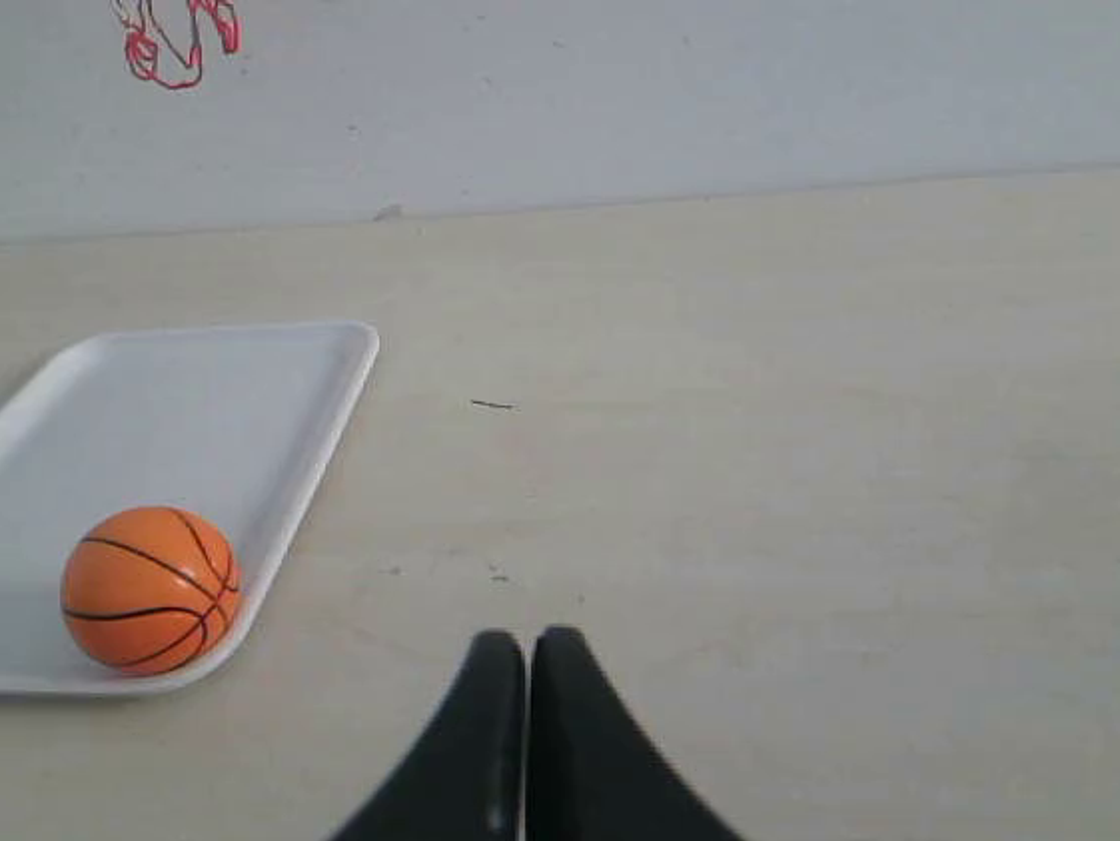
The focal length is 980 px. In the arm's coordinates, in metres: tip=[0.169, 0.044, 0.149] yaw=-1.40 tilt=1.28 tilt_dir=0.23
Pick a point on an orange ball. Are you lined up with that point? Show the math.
Orange ball: pixel (150, 588)
Spot straight below the gripper: below the image
Offset right in the image ≈ -0.151 m
Offset up in the image ≈ 0.162 m
Image right, in the arm's axes = (cos(yaw), sin(yaw)) = (cos(-1.40), sin(-1.40)) = (0.170, -0.985)
Image up, in the arm's axes = (-sin(yaw), cos(yaw)) = (0.985, 0.170)
Move = offset right · image right + offset up · image up = -0.151 · (0.170, -0.985) + 0.162 · (0.985, 0.170) = (0.134, 0.176) m
New position = tip + move = (0.169, 0.044) + (0.134, 0.176) = (0.303, 0.220) m
Length of the move = √(0.134² + 0.176²) = 0.221 m
Lined up (within 0.02 m)? 0.221 ≥ 0.02, so no
